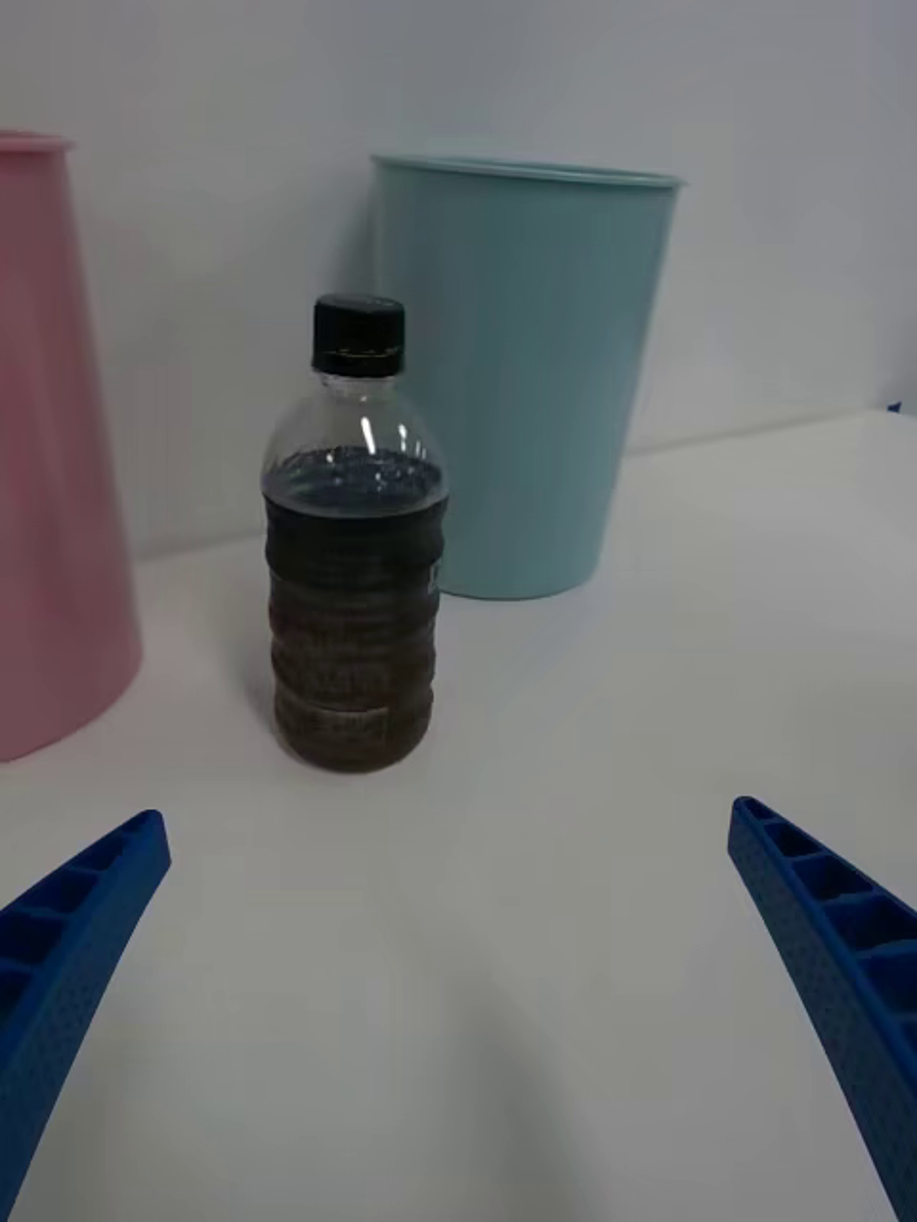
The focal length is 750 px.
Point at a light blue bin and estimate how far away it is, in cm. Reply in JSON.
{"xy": [516, 361], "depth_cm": 37.1}
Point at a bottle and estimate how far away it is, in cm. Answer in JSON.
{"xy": [358, 539], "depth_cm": 25.8}
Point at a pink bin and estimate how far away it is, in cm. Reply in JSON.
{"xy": [48, 440], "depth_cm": 27.3}
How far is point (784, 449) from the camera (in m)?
0.713
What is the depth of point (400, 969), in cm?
24.0
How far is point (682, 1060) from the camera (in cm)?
21.7
